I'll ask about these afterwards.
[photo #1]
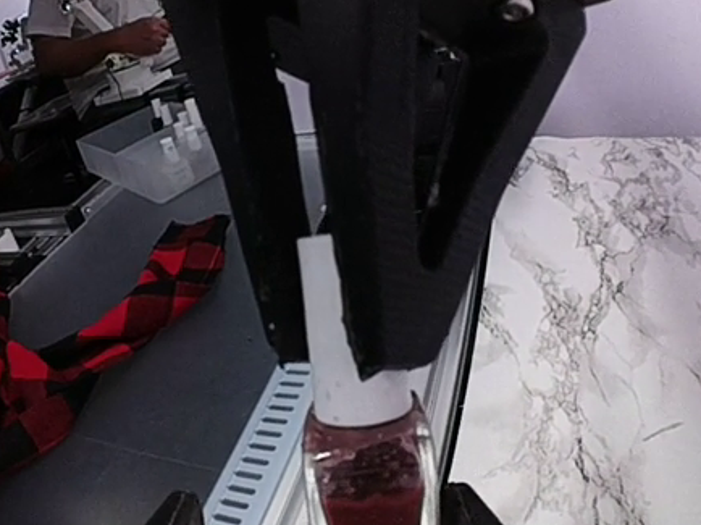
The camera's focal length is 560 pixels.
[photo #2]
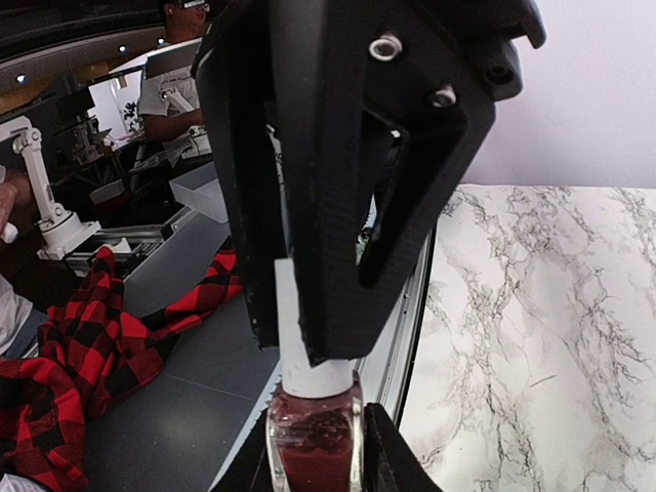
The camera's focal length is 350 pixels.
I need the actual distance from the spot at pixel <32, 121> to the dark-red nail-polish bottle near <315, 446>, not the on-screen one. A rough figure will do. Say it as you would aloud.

One hundred thirty-five inches.

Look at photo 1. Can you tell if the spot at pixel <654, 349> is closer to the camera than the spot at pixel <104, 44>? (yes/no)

Yes.

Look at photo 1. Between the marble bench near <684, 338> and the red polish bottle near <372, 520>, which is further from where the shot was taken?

The marble bench.

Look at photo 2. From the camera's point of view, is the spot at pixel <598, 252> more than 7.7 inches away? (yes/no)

Yes.

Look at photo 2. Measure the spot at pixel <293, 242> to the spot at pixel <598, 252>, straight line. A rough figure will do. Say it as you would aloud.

Nineteen inches.

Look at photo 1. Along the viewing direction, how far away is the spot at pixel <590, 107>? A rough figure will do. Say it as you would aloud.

Twenty-four inches.

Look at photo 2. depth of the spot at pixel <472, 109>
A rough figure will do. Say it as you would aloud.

Three inches.

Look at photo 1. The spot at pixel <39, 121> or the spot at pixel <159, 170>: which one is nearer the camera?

The spot at pixel <159, 170>.

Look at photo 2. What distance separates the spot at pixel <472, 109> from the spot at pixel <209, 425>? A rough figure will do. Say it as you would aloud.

Thirteen inches.

